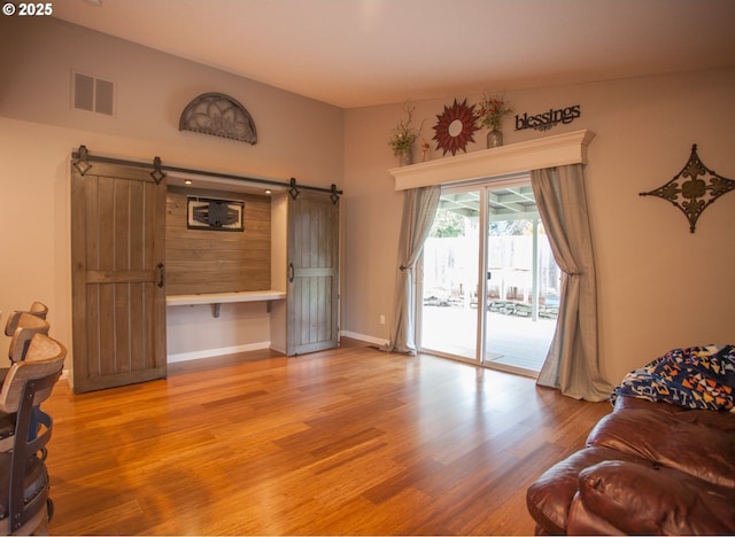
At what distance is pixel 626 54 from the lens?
3.22 meters

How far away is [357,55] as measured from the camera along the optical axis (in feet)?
13.4

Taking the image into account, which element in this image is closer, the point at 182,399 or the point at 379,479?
the point at 379,479

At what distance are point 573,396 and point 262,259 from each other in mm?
4073

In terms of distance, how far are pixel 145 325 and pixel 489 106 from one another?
173 inches

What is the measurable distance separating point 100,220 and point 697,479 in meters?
4.67

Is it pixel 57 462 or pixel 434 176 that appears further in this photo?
pixel 434 176

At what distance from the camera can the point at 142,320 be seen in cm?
410

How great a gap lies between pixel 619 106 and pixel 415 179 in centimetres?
236

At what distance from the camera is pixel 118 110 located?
4.28m

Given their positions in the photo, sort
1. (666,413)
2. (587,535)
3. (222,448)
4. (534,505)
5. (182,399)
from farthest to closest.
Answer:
(182,399), (222,448), (666,413), (534,505), (587,535)

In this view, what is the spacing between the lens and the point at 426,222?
5.24 metres

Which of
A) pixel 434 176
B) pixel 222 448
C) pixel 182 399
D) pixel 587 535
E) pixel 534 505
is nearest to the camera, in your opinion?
pixel 587 535

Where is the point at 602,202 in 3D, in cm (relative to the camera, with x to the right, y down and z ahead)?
(226, -64, 384)

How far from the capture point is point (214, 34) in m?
3.94

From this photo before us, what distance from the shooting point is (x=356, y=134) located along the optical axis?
621 cm

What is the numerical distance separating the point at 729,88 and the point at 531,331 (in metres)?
2.92

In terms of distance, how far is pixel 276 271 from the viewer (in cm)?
549

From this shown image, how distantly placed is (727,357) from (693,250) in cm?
118

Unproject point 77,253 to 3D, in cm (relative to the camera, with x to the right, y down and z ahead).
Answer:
(-270, -14, 371)

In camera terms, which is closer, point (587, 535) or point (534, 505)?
point (587, 535)

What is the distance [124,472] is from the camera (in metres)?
2.43

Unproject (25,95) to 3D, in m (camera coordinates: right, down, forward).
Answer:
(-3.24, -1.64, 3.79)
